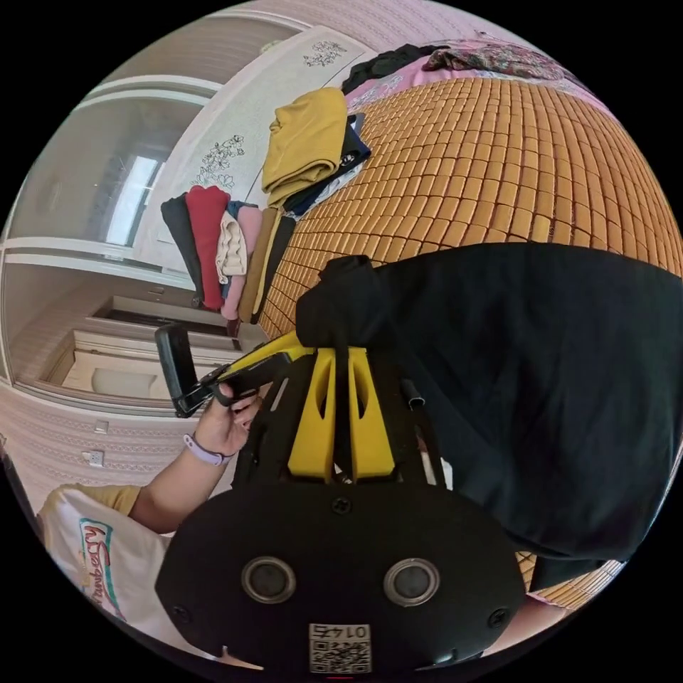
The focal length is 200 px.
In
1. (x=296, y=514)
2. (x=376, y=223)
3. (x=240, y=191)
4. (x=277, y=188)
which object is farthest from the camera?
(x=240, y=191)

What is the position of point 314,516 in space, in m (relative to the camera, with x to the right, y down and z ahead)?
(-0.007, 0.044, 0.041)

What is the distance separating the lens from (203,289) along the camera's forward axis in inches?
16.79

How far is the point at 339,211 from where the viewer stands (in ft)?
1.056

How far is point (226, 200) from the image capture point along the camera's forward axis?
331 mm

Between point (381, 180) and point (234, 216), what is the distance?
1.074 ft

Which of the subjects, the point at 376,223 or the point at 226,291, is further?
the point at 226,291

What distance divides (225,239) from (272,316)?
0.707ft

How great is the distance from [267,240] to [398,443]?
1.629ft

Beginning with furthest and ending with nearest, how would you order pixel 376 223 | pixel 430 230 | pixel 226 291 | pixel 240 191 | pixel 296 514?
pixel 240 191 > pixel 226 291 > pixel 376 223 > pixel 430 230 > pixel 296 514

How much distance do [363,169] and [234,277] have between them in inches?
15.01

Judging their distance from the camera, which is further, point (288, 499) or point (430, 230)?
point (430, 230)

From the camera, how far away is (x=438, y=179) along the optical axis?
0.611 ft

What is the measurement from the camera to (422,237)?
0.204 metres

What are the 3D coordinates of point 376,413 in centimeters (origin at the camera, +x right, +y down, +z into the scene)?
(1.3, 2.6, 7.6)

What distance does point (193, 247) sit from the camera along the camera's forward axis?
1.134 feet

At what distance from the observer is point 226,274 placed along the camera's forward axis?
0.429 m

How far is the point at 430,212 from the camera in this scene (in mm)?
196

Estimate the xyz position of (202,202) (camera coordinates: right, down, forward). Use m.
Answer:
(-0.296, -0.307, 0.291)

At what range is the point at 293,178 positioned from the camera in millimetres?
294

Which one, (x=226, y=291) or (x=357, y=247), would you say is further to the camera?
(x=226, y=291)

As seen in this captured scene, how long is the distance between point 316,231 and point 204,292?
32.3cm
